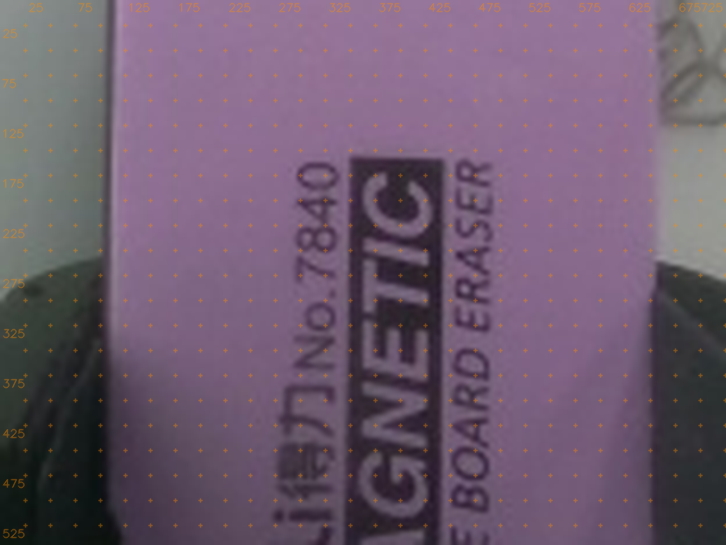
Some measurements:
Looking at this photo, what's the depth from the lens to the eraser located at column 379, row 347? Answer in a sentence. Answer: Relative to the camera, the eraser located at column 379, row 347 sits at a depth of 81 millimetres.
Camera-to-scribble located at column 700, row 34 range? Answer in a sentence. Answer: The depth of the scribble located at column 700, row 34 is 180 millimetres.
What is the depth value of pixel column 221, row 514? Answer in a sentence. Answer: The distance between the camera and pixel column 221, row 514 comes out to 77 millimetres.
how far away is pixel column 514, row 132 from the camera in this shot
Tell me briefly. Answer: The depth of pixel column 514, row 132 is 85 millimetres.
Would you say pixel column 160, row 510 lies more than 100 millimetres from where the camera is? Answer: no
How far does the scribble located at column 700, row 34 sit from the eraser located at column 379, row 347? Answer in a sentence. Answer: The distance from the eraser located at column 379, row 347 to the scribble located at column 700, row 34 is 124 millimetres.
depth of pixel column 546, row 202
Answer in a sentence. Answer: The camera sees pixel column 546, row 202 at a depth of 85 millimetres.
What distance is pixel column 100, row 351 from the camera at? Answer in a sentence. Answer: Along the camera's viewing axis, pixel column 100, row 351 is 79 millimetres out.
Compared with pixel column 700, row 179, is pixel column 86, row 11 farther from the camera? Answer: no
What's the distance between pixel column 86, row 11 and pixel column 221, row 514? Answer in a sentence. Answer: The real-world distance between pixel column 86, row 11 and pixel column 221, row 514 is approximately 62 millimetres.
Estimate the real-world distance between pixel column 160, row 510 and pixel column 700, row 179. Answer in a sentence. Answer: Measured point to point, pixel column 160, row 510 and pixel column 700, row 179 are 131 millimetres apart.
